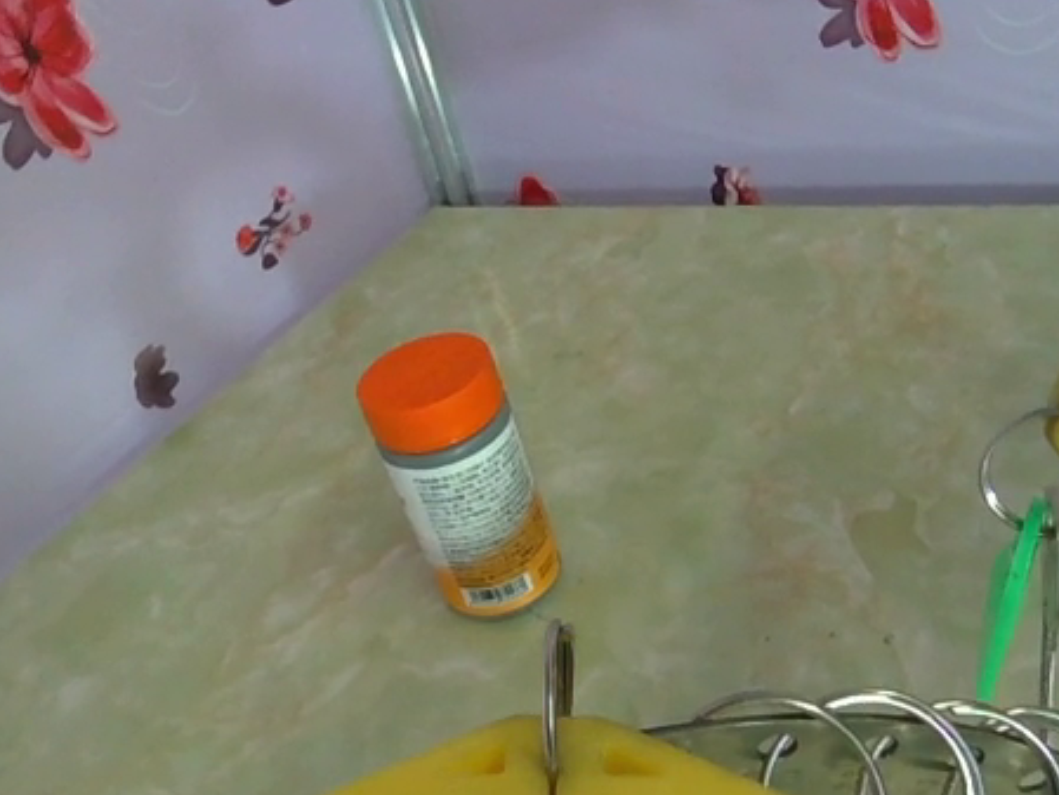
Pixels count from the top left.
Would a depth camera at this viewpoint give the orange-capped bottle @ (x=435, y=404) a lesser depth reading than the green tag @ (x=1031, y=536)?
Answer:
No.
If the image were flipped only top to bottom, which side of the green tag @ (x=1031, y=536) would the orange-capped bottle @ (x=435, y=404) be on, right or left?
Answer:
Left.
With the photo rotated by two full turns, is the green tag @ (x=1031, y=536) to the left or right of the orange-capped bottle @ (x=435, y=404)?
Answer:
Right.
